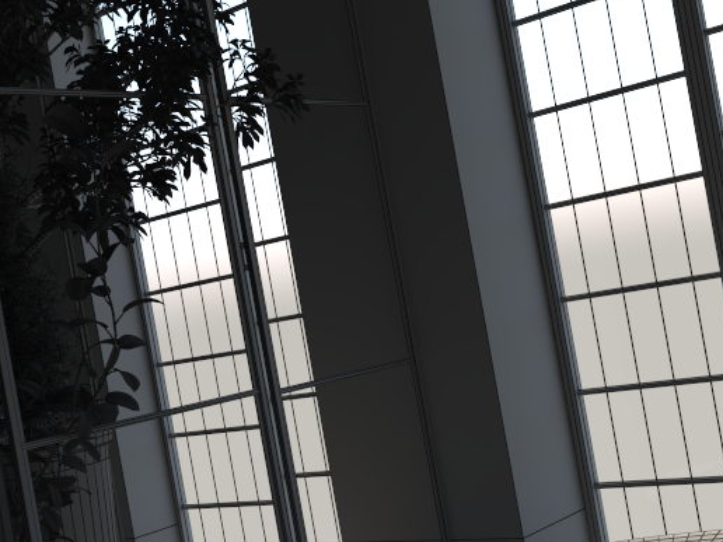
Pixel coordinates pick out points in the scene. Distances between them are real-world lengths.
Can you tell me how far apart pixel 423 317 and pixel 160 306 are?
7.73ft

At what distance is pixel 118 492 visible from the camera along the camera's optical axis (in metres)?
7.04

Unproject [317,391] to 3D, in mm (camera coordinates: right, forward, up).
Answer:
(-206, 5781, -563)

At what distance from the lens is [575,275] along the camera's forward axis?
5.54 metres

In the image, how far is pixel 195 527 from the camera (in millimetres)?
7212

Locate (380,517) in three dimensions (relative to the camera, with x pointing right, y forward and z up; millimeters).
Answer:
(86, 5616, -1120)

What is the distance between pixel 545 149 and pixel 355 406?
144 cm

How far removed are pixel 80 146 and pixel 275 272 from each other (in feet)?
6.71

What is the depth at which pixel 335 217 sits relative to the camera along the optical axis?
563 cm

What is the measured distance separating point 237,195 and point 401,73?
1.05 metres

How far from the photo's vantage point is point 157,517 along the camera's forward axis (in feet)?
23.5

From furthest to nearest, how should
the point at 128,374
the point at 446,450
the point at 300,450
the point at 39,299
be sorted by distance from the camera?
the point at 300,450
the point at 446,450
the point at 39,299
the point at 128,374

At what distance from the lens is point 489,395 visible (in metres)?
5.20

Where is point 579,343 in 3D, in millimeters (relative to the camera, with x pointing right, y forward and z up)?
(973, 5558, -326)

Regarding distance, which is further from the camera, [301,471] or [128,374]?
[301,471]

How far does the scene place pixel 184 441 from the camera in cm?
721

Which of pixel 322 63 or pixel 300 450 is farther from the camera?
pixel 300 450

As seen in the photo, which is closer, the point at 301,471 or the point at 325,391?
the point at 325,391

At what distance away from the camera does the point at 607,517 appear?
554 cm

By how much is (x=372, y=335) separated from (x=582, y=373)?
956 mm

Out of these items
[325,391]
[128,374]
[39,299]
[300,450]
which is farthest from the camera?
[300,450]

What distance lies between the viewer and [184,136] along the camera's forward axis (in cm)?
473

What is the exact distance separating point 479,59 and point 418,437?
1.68 m
